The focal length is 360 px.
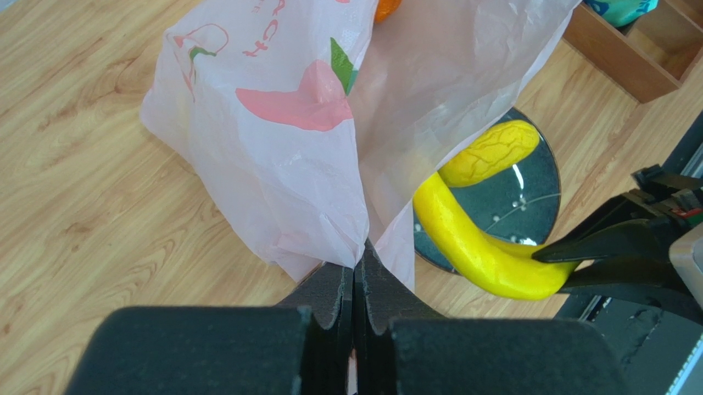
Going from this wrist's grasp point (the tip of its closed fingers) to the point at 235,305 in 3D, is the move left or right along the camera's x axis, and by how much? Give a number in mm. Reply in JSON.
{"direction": "left", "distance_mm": 129}

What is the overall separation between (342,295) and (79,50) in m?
0.481

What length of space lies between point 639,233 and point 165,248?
40.8 centimetres

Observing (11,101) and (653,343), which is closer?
(11,101)

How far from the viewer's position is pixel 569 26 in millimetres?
457

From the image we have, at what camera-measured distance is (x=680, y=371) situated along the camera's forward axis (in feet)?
1.380

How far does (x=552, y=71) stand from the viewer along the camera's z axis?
46.4 cm

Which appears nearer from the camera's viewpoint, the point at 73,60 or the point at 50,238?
the point at 50,238

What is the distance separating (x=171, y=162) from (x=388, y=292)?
1.240 feet

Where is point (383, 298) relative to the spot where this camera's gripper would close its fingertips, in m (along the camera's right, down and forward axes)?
(0.007, 0.005, -0.062)

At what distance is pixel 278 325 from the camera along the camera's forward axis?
0.034 meters

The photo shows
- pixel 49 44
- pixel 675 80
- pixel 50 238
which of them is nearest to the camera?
pixel 50 238

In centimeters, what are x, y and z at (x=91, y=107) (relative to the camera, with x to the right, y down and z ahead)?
(-29.5, -10.4, 39.3)

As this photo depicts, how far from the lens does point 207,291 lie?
0.380 metres

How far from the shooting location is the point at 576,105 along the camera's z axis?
462mm

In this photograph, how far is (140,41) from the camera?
0.409 metres

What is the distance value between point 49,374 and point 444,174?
0.451m

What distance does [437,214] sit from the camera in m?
0.252

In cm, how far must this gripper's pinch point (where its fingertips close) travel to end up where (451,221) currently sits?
12.4

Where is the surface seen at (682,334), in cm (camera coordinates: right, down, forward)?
(39.4, 16.2, 42.7)

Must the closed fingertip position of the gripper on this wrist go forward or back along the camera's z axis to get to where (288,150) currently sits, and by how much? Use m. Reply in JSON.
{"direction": "back", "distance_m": 0.020}

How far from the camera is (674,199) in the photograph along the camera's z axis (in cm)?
19.4

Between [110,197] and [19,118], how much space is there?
0.430 ft

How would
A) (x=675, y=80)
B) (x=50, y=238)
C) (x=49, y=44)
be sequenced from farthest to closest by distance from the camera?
(x=675, y=80) → (x=49, y=44) → (x=50, y=238)

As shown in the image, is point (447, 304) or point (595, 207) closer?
point (447, 304)

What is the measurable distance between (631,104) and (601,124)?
0.057 metres

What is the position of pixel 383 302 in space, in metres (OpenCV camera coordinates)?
(0.006, 0.024, 0.084)
